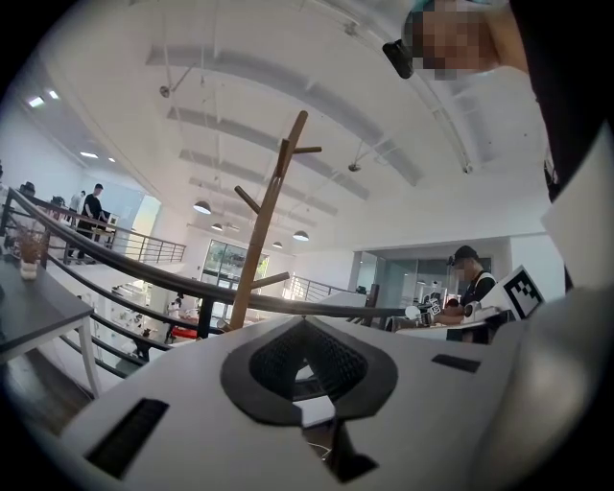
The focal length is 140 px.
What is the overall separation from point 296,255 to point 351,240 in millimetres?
3052

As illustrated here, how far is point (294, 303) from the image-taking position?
0.81m

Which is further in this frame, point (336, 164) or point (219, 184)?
point (219, 184)

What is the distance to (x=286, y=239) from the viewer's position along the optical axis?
6767 millimetres

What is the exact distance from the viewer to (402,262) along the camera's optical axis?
452.6 cm

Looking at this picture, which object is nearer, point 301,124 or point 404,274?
point 301,124

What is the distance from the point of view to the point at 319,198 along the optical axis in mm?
4429

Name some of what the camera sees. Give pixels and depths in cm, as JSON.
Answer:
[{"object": "rack", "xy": [262, 222], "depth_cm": 31.5}]

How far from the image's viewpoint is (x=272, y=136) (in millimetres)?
2673

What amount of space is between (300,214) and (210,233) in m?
4.18

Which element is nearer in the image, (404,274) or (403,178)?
(403,178)

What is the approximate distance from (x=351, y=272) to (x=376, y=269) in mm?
1213

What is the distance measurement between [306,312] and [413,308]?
1.03 meters

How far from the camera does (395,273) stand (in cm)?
462.4

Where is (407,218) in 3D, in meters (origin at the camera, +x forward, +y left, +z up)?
(3.000, -2.385, 0.633)

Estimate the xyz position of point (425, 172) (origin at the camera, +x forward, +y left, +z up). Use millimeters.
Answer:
(2304, -2453, 1504)

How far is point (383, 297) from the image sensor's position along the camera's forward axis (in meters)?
4.72

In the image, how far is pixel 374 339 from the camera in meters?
0.06
